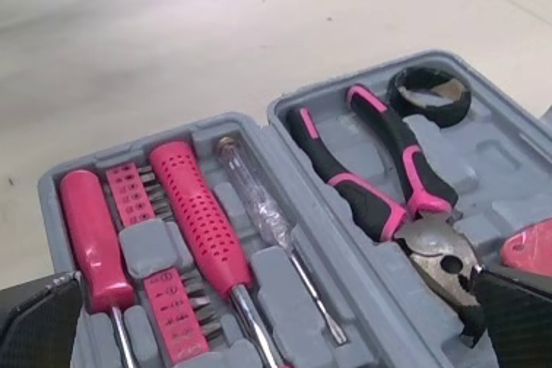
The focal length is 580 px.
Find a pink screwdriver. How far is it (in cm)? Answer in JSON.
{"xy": [94, 240], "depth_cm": 26.7}
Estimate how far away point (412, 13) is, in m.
0.406
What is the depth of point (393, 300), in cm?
23.5
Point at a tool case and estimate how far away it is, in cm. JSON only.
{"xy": [522, 170], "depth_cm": 27.6}
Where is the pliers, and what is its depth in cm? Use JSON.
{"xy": [438, 250], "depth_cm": 24.8}
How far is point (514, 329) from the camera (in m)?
0.088
